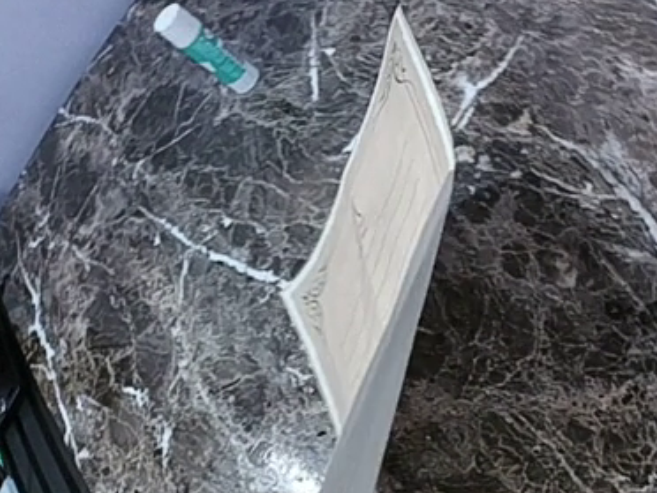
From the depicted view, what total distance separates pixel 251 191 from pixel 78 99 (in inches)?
13.20

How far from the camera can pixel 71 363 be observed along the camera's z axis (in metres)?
0.455

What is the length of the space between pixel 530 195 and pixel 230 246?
198 mm

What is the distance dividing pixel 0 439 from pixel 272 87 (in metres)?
0.393

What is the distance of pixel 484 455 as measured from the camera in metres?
0.259

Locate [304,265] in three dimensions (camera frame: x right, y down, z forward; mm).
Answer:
(-14, 11, 355)

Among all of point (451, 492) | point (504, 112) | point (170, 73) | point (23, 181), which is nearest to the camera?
point (451, 492)

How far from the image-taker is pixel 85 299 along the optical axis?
18.61 inches

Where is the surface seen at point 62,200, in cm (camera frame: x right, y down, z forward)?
(-26.1, -4.7, 55.7)

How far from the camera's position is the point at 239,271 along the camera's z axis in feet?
1.261

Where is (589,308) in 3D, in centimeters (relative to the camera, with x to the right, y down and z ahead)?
(11.8, 2.7, 25.7)

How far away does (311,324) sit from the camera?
0.333 metres

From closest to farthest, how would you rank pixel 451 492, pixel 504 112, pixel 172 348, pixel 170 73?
pixel 451 492 → pixel 504 112 → pixel 172 348 → pixel 170 73

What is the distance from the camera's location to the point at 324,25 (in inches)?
16.78

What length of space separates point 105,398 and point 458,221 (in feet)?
0.933

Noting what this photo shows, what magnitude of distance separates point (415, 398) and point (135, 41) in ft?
1.593

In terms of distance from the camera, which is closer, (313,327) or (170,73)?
(313,327)

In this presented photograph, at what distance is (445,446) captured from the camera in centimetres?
27.1

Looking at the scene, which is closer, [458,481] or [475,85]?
[458,481]

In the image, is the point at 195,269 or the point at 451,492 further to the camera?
the point at 195,269

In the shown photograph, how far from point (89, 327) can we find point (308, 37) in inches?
11.15

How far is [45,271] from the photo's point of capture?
0.529 metres

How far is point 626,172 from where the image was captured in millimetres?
268
